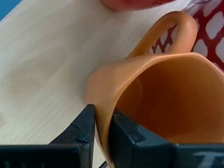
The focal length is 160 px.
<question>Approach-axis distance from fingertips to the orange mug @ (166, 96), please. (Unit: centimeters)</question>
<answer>3.4</answer>
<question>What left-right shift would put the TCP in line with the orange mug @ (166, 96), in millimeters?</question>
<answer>59 right</answer>
